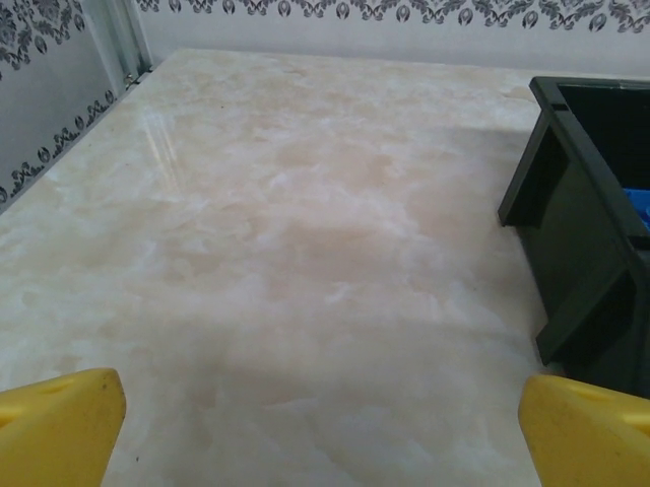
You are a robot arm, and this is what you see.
Is the spot at column 186, row 308 nearer the camera than the spot at column 307, row 112, or is it the reverse?
[A] the spot at column 186, row 308
[B] the spot at column 307, row 112
-> A
Does the spot at column 471, row 58 lie farther from the camera than the spot at column 368, row 185?
[A] No
[B] Yes
-> B
Depth check: which is nearer the camera, the spot at column 301, row 24 or the spot at column 244, row 235?
[A] the spot at column 244, row 235
[B] the spot at column 301, row 24
-> A
What's the length of the vector from the spot at column 301, row 24 to the spot at column 307, row 112?
[A] 85.9 cm
[B] 46.5 cm
[C] 25.1 cm
[D] 13.6 cm
-> D
Depth to the spot at column 491, row 254, please.
[A] 100.3 cm
[B] 23.1 cm
[C] 48.2 cm
[D] 11.1 cm
-> B
What's the distance between the spot at column 491, row 254 and the spot at column 186, row 308?
[A] 17.3 cm
[B] 33.0 cm
-> A
